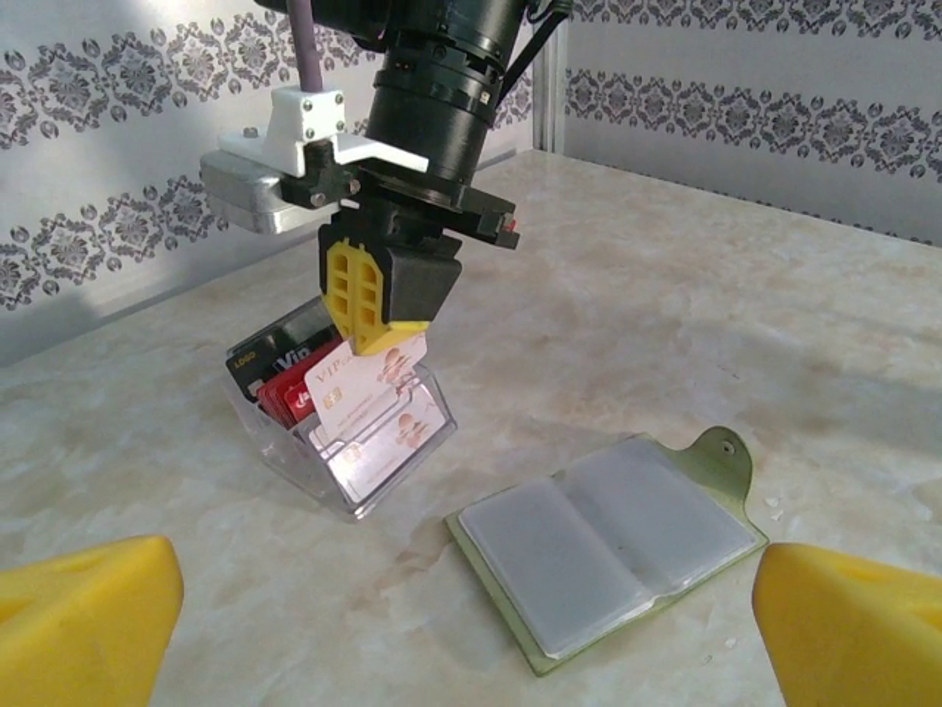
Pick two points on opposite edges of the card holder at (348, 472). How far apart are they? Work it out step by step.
Real size ~ 13.3 cm
Edge pixels: (256, 446), (445, 439)
Size in the image = sqrt((445 - 256)**2 + (446 - 439)**2) = 189 px
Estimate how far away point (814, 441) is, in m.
0.387
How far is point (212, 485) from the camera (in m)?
0.394
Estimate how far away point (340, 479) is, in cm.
35.5
